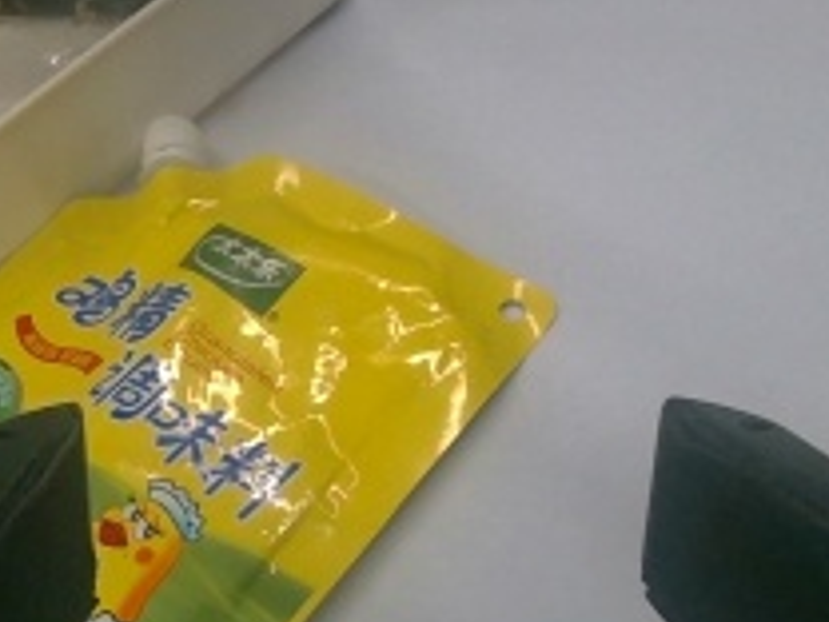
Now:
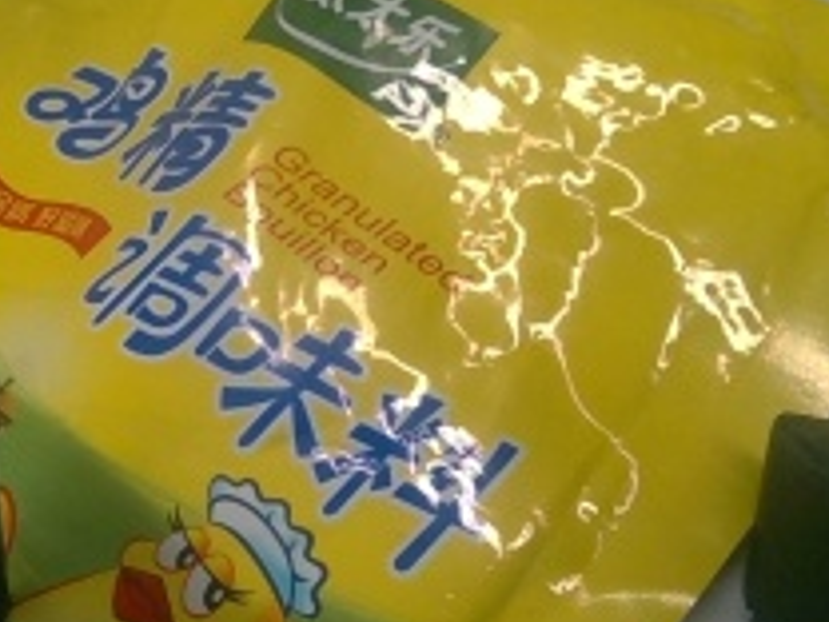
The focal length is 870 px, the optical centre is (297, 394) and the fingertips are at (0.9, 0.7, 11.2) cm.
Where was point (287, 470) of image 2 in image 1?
[187, 475]
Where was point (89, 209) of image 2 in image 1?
[91, 351]
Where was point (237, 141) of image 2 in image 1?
[171, 318]
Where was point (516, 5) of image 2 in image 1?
[315, 254]
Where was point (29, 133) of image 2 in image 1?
[57, 311]
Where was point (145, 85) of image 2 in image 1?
[123, 288]
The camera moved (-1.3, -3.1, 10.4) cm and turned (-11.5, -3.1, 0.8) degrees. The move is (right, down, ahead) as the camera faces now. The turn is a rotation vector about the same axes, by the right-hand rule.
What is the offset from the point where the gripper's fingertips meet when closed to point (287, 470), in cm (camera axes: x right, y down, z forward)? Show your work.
In image 1: (187, 475)
Lens distortion: small
With the camera's turn undone = (187, 475) rotated by (11.5, 3.1, -0.8) degrees = (234, 301)
Shift in y = 301 - 470 = -169 px
Pixels from centre = 301 - 394 = -93 px
Depth = (focal length · move down - pixels from centre · move ahead) / shift = (870 · (-3.1) - (-93) · 10.4) / (-169) = (-2697 - (-967.2)) / (-169) = -1729.8 / (-169) = 10.2 cm
Right of the camera = (x - centre x) · depth / focal length = (287 - 297) · 10.2 / 870 = -0.1 cm
Down from the camera = (y - centre y) · depth / focal length = (470 - 394) · 10.2 / 870 = 0.9 cm
From the fingertips = (right, down, depth) - fingertips = (-0.1, 0.9, 10.2) - (0.9, 0.7, 11.2) = (-1.0, 0.2, -1.0) cm
Would the fingertips close on that exact spot? yes
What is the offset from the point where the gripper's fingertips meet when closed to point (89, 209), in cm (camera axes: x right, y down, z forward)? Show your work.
In image 1: (91, 351)
Lens distortion: small
With the camera's turn undone = (91, 351) rotated by (11.5, 3.1, -0.8) degrees = (133, 176)
Shift in x = 133 - 89 = 44 px
Pixels from centre = 133 - 297 = -164 px
Depth = (focal length · move right - pixels from centre · move ahead) / shift = (870 · (-1.3) - (-164) · 10.4) / 44 = (-1131 - (-1705.6)) / 44 = 574.6 / 44 = 13.1 cm
Right of the camera = (x - centre x) · depth / focal length = (89 - 297) · 13.1 / 870 = -3.1 cm
Down from the camera = (y - centre y) · depth / focal length = (209 - 394) · 13.1 / 870 = -2.8 cm
From the fingertips = (right, down, depth) - fingertips = (-3.1, -2.8, 13.1) - (0.9, 0.7, 11.2) = (-4.0, -3.5, 1.9) cm
Would the fingertips close on that exact spot? no
